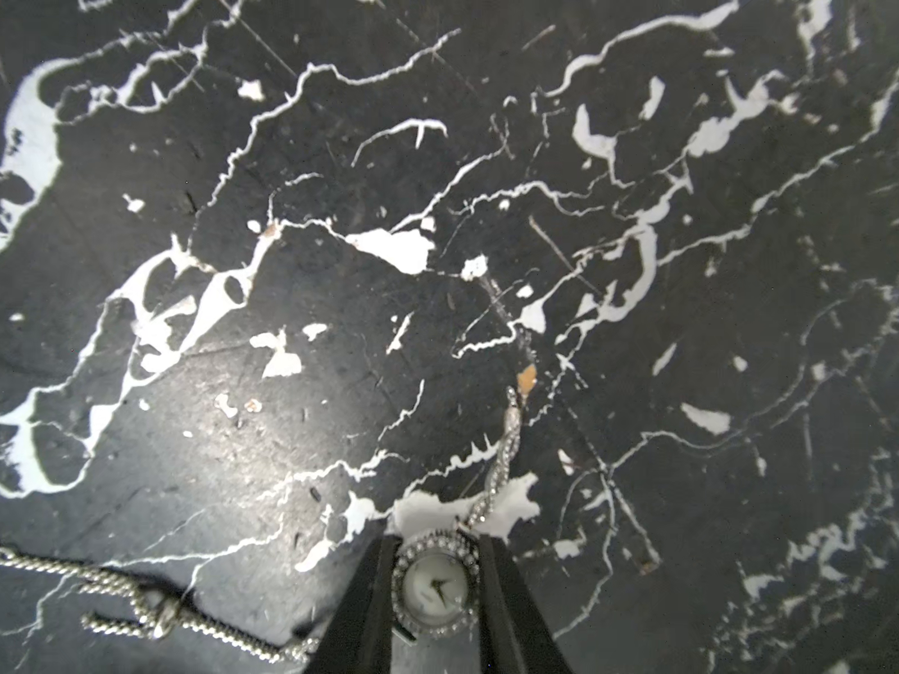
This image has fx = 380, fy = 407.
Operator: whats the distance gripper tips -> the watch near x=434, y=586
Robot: 0.009m.
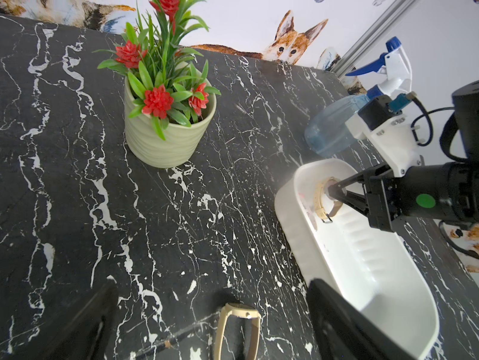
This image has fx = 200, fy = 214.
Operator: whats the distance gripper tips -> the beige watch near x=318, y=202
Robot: 0.308m.
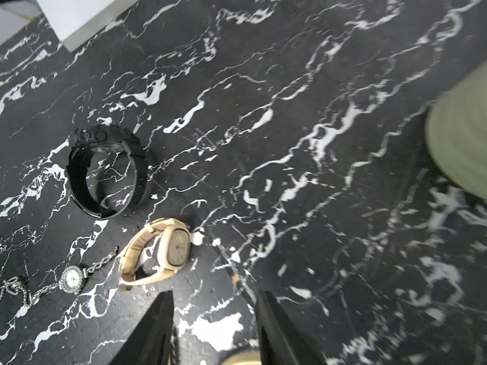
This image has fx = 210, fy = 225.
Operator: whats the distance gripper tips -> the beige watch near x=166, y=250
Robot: 0.076m.
